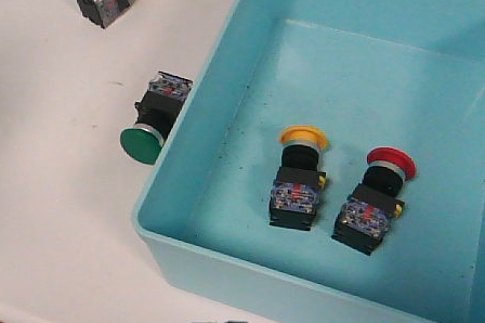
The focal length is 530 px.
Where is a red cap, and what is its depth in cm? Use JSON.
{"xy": [392, 155], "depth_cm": 40.7}
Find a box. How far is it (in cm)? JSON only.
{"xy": [443, 74], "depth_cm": 48.7}
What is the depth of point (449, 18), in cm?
46.5
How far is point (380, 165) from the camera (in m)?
0.41
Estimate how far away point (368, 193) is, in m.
0.40
